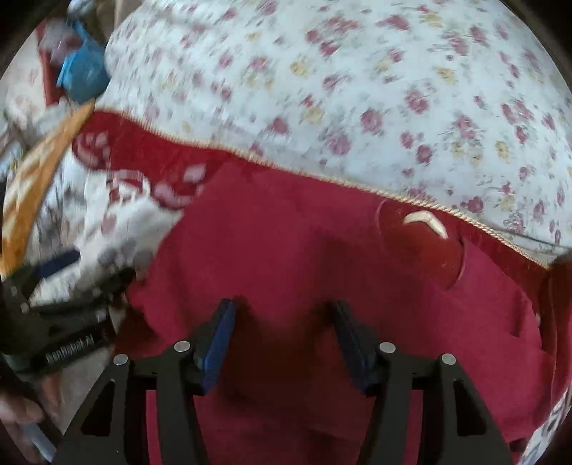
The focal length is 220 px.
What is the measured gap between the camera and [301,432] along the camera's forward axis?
8.5cm

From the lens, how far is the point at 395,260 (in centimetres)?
14.9

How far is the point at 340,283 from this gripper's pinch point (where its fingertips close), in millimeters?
38

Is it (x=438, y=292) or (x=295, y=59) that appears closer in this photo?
(x=438, y=292)

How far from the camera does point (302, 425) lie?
0.09m

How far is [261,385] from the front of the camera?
100 mm

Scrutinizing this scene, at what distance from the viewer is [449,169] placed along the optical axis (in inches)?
7.12

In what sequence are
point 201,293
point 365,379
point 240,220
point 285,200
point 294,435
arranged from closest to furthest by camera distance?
point 365,379 < point 294,435 < point 201,293 < point 240,220 < point 285,200

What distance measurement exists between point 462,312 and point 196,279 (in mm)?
201

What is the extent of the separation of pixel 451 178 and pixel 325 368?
23.4 cm

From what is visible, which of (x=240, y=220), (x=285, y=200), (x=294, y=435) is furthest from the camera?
(x=285, y=200)

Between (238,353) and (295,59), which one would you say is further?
(295,59)

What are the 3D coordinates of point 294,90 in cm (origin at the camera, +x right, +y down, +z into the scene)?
(1.5, -18.4, 21.2)

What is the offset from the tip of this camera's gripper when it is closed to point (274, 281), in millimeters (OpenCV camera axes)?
(-6, -15, 4)

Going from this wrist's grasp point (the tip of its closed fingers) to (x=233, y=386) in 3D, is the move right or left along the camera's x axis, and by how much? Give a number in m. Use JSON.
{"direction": "left", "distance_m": 0.027}

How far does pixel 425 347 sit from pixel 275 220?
14.2 cm

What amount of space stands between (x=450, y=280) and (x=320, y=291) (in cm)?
11.9

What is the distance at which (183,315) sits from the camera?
118 mm

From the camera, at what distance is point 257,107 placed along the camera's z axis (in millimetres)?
240

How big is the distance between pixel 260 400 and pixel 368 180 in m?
0.24

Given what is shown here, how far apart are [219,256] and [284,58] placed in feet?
0.82

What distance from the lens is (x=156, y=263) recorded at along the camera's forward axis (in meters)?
0.14

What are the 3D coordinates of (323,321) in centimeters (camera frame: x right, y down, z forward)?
(2.4, 4.3, 11.9)

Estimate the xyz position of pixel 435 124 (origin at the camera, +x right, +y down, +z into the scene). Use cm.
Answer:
(16.4, -13.0, 16.4)

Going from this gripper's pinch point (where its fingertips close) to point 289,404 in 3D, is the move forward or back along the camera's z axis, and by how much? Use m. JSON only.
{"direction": "back", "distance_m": 0.035}

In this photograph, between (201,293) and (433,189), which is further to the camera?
(433,189)

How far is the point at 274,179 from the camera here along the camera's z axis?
21.6 centimetres
